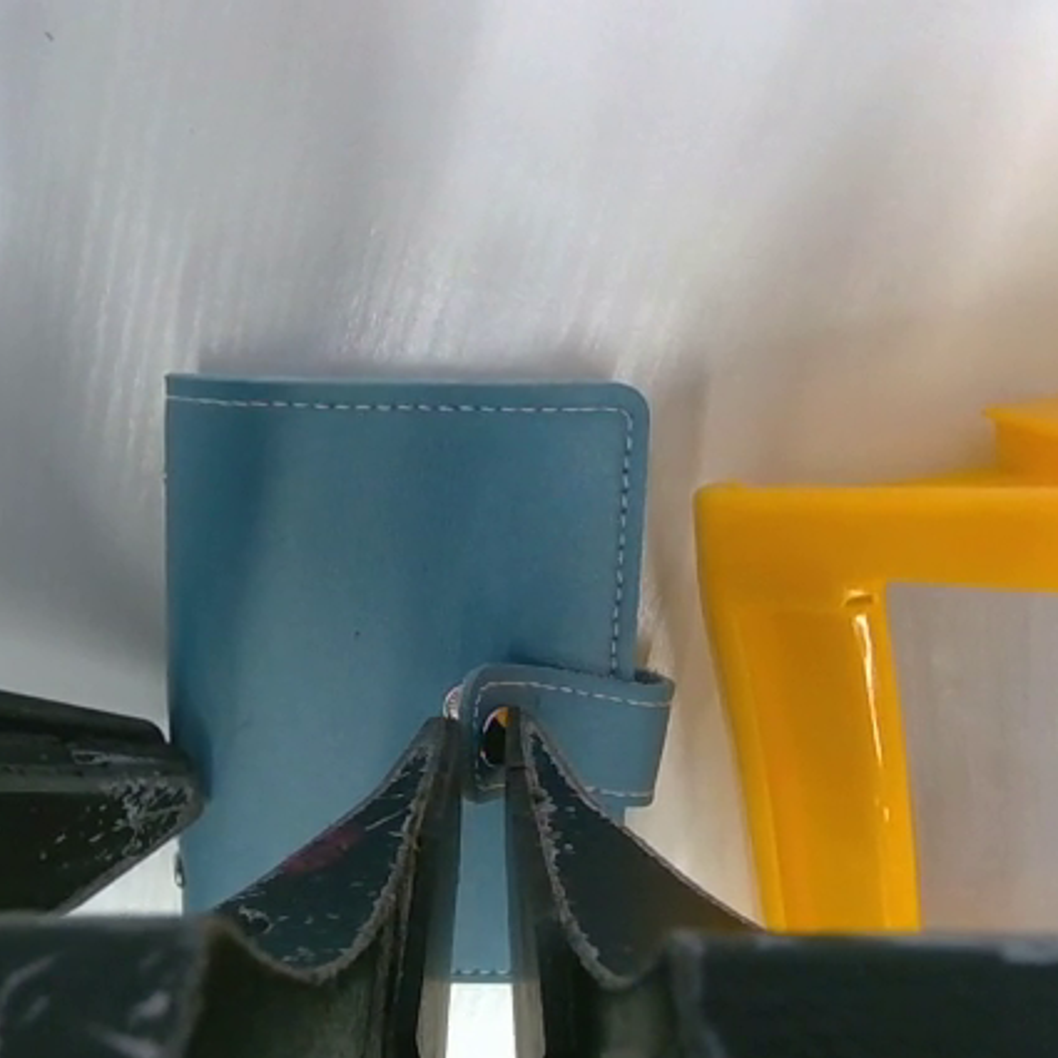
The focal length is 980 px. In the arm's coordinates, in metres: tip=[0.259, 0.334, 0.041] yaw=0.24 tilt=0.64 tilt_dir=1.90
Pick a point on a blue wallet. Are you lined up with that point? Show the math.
Blue wallet: pixel (399, 553)
Where the gripper would land, going straight down: (485, 728)
Offset right in the picture ≈ -0.014 m
Offset up in the picture ≈ 0.026 m
Picture right, in the arm's axes = (cos(yaw), sin(yaw)) = (cos(0.24), sin(0.24)) = (0.971, 0.238)
Picture up, in the arm's axes = (-sin(yaw), cos(yaw)) = (-0.238, 0.971)
Move = offset right · picture right + offset up · picture up = -0.014 · (0.971, 0.238) + 0.026 · (-0.238, 0.971) = (-0.020, 0.022) m
Target = tip + move = (0.259, 0.334) + (-0.020, 0.022) = (0.239, 0.356) m
Distance to move = √((-0.020)² + 0.022²) = 0.030 m
Lined up (within 0.02 m)? 0.030 ≥ 0.02, so no
